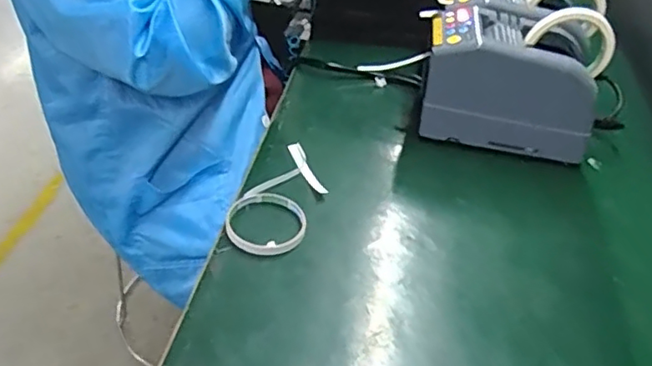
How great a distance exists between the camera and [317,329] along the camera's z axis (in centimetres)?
50.5

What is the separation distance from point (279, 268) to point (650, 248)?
0.389 meters

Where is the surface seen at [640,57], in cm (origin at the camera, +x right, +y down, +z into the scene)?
(83.4, -33.2, 164.9)

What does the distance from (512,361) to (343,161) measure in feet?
0.957

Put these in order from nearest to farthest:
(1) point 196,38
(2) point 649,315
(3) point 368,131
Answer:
(2) point 649,315 < (1) point 196,38 < (3) point 368,131

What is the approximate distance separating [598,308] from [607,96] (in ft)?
1.247

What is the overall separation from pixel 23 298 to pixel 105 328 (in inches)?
7.86

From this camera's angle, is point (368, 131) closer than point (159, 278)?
Yes

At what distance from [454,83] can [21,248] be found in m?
1.144

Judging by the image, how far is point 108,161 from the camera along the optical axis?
82.9 cm

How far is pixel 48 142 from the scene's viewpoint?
1.668 meters

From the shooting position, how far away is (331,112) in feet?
2.529

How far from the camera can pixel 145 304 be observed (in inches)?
52.29

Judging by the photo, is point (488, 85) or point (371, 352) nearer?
point (371, 352)

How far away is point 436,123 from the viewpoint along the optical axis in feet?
2.381

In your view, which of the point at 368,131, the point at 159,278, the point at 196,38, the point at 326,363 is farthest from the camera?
the point at 159,278

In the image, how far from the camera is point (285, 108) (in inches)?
30.29

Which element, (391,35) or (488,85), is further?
(391,35)

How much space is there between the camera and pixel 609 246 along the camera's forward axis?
633 mm

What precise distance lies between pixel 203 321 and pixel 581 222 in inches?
16.48

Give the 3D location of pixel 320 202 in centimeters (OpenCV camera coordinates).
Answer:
(-0.7, 2.1, 63.2)

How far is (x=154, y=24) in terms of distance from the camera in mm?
657

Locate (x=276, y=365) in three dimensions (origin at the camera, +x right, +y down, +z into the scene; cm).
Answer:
(-4.0, 14.9, 47.4)
